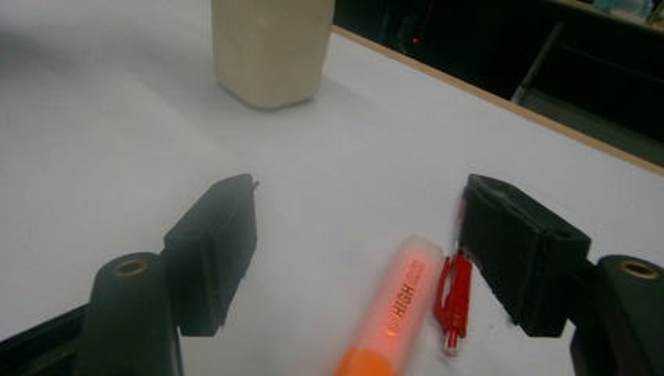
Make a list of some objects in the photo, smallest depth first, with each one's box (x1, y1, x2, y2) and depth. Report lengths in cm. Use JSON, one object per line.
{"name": "orange highlighter", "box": [335, 237, 443, 376], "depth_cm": 14.0}
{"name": "red pen", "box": [434, 201, 473, 357], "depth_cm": 16.3}
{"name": "beige plastic container", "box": [211, 0, 334, 108], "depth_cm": 26.2}

